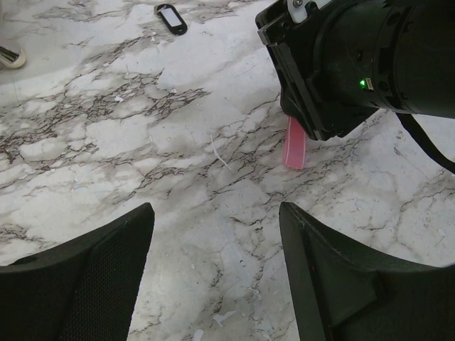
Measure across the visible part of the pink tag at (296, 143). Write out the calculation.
Actual size ≈ 1.9 cm
Edge pixels: (285, 142), (305, 144)
Size in the image = √((305 − 285)² + (144 − 142)²) = 20 px
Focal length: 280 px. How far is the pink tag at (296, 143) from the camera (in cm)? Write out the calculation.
Distance from the camera = focal length × actual size / size in the image = 280 × 1.9 / 20 = 26.6 cm
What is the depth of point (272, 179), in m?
0.259
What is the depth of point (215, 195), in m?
0.249
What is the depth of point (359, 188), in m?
0.262
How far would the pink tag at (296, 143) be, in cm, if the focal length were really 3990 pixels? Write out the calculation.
Distance from the camera = focal length × actual size / size in the image = 3990 × 1.9 / 20 = 379.1 cm
